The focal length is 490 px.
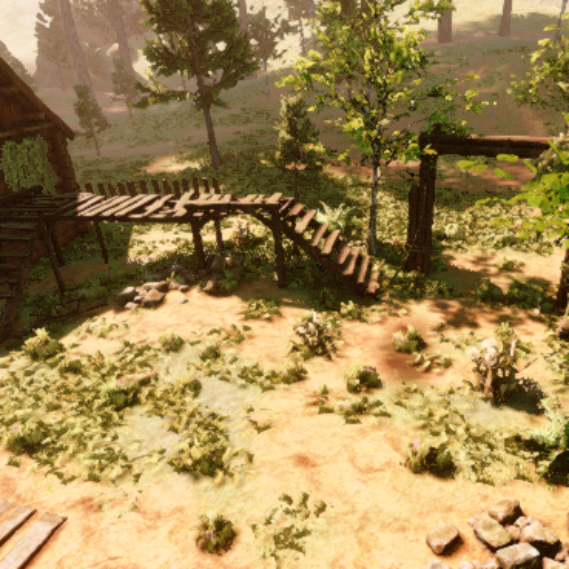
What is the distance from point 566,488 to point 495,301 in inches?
234

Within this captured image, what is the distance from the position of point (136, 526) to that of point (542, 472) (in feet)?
17.9

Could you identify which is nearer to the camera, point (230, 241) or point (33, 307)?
point (33, 307)

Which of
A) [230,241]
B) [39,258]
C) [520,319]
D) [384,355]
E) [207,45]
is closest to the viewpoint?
[384,355]

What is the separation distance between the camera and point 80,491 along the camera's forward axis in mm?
6898

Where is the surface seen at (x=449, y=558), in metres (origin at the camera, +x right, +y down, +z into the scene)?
(1.94, 3.24, 5.31)

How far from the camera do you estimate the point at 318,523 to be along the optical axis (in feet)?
19.6

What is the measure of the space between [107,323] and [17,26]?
74.1 m

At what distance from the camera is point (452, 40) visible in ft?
132

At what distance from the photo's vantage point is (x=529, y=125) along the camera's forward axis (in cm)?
2954

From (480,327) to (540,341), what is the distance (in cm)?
127

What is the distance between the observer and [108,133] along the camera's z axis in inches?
1447

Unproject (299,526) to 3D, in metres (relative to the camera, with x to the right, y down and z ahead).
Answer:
(0.20, 3.10, 5.97)

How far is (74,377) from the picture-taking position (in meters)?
9.55

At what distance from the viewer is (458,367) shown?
29.9 feet

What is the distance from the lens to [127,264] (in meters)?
14.9

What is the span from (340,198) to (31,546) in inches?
608

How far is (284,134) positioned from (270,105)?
794 inches

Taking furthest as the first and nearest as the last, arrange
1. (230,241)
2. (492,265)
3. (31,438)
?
(230,241) > (492,265) > (31,438)

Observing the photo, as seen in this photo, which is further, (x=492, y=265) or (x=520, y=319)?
(x=492, y=265)

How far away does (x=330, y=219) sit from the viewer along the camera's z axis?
1521 centimetres

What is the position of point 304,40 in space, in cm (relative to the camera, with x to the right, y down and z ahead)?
(221, -2297, 5075)

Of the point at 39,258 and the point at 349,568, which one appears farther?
the point at 39,258
